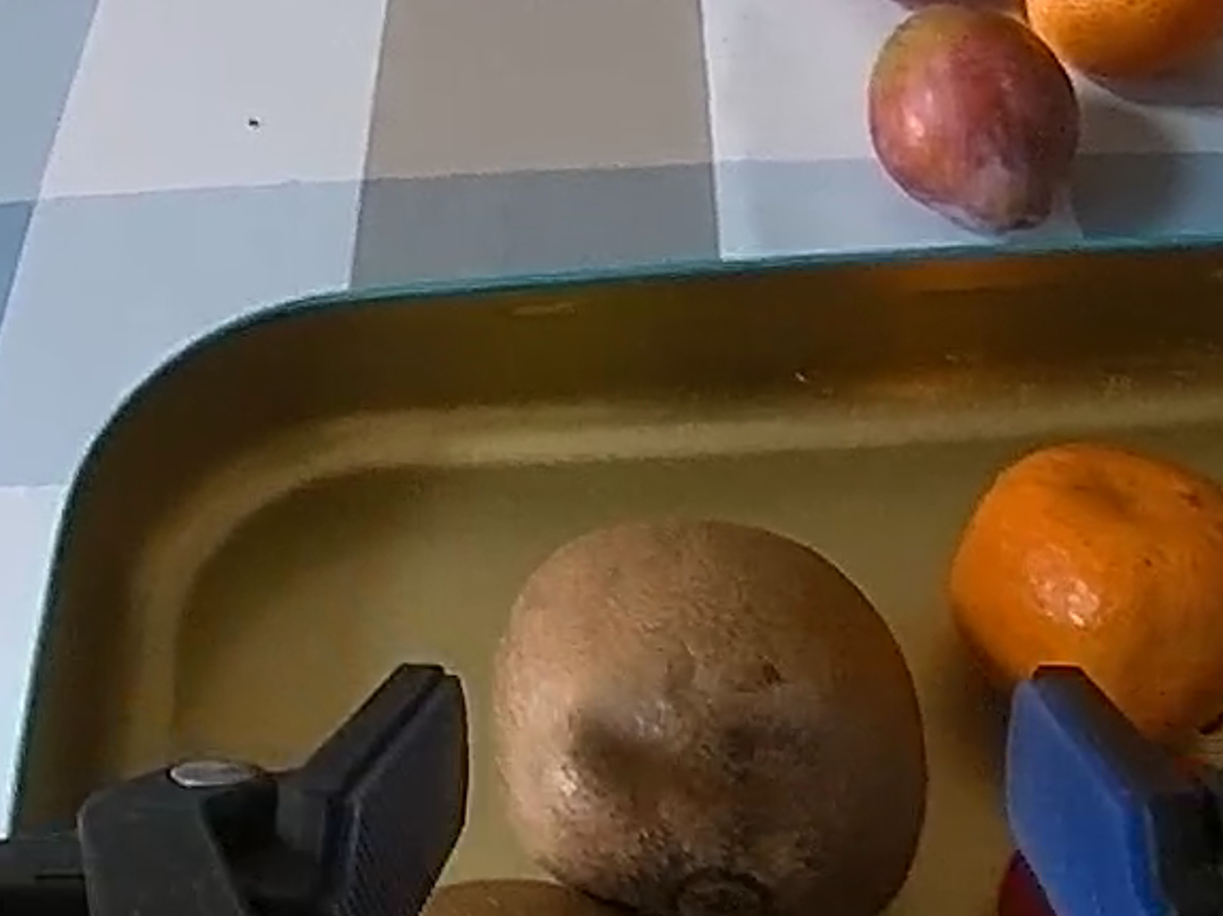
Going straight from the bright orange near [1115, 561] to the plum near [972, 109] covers 9 cm.
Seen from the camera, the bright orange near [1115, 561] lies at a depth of 20 cm.
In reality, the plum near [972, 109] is 4 cm wide.
